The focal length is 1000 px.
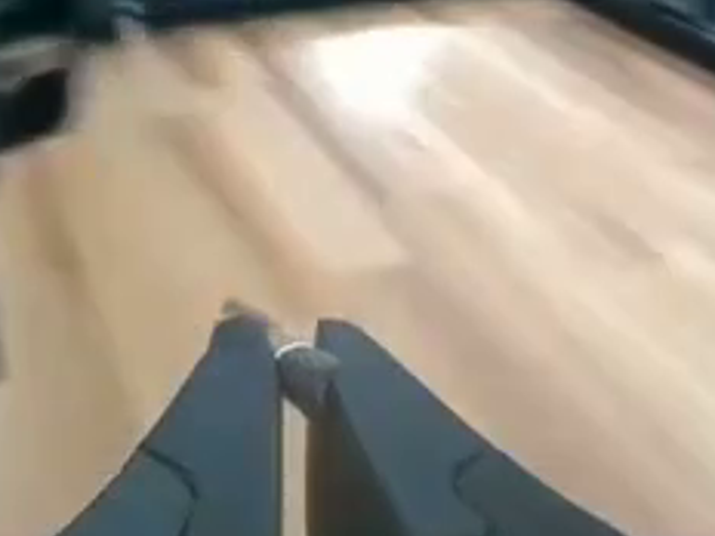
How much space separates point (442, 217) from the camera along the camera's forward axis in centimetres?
46.3

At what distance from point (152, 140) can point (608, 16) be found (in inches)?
13.32

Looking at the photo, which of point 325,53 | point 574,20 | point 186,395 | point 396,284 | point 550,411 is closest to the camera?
point 186,395

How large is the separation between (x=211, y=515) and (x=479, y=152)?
0.465 metres

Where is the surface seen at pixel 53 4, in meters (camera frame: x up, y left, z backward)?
(0.066, 0.075, -0.238)

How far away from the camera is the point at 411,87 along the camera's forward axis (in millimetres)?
585

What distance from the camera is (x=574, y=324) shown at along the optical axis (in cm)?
39.9

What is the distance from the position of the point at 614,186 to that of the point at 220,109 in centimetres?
20.9

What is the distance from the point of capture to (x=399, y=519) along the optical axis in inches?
2.69

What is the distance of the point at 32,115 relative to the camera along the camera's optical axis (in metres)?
0.270

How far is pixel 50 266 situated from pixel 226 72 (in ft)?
0.732

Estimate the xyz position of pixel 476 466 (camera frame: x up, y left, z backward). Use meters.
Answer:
(-0.014, -0.008, -0.077)

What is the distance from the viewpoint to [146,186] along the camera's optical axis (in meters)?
0.473

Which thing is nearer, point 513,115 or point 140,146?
point 140,146

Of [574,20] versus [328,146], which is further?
[574,20]

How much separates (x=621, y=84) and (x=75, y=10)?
41.9cm

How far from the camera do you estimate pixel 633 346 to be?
390mm

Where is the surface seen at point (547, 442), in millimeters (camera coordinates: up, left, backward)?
(-56, -59, -343)

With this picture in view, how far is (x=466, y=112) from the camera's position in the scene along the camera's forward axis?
559 mm

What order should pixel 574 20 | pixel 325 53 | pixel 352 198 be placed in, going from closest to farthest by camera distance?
pixel 352 198 < pixel 325 53 < pixel 574 20

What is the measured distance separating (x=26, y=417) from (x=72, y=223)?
0.130 meters

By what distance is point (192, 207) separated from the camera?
45.8 centimetres

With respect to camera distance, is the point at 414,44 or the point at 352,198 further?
the point at 414,44
